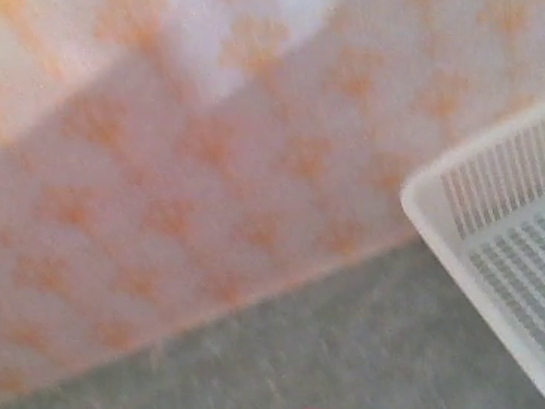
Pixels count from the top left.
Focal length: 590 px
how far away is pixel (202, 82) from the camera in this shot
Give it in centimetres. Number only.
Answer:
48.7
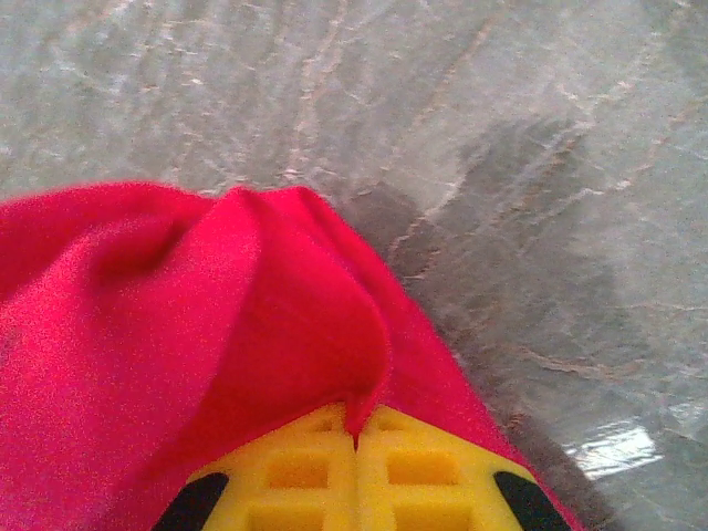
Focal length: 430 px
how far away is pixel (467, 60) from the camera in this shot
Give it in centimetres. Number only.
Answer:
10.6
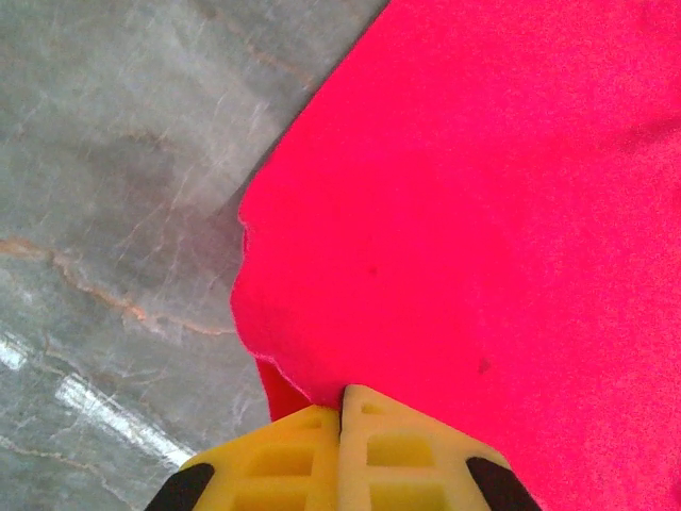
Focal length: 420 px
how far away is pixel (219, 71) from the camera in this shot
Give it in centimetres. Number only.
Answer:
17.9
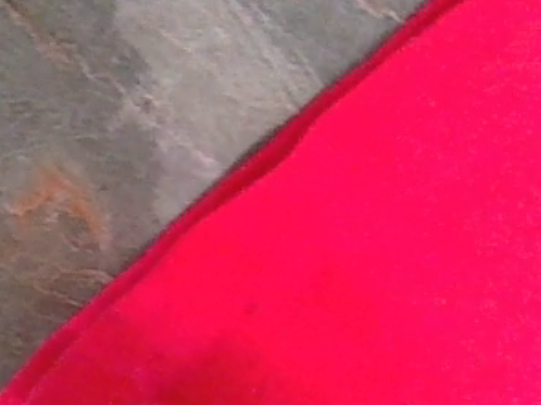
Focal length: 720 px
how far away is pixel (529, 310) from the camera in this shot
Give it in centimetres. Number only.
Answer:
17.0
